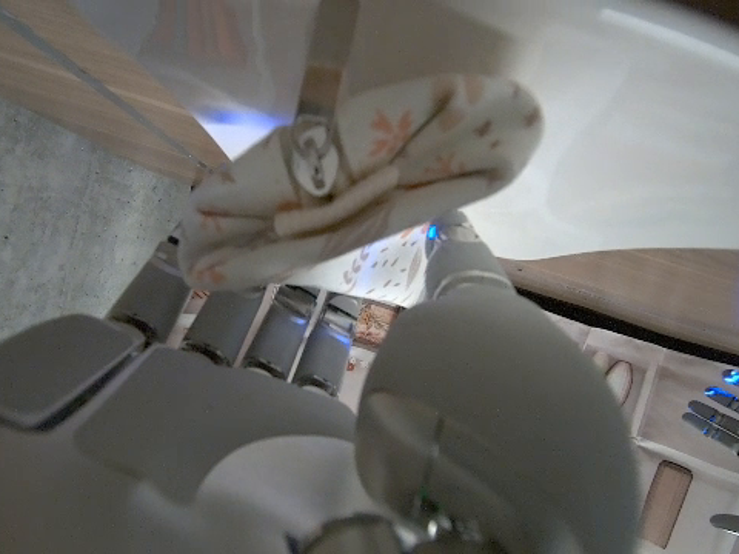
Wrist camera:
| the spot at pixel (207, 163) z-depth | 37.3 cm |
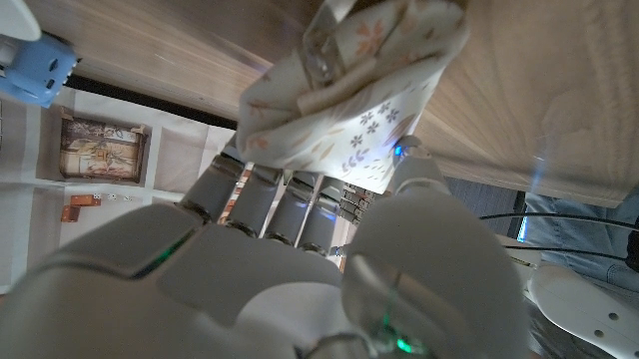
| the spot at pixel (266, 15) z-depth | 9.4 cm |
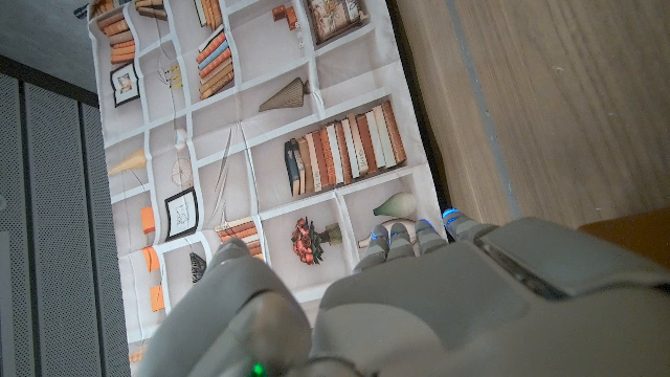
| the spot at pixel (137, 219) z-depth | 62.7 cm |
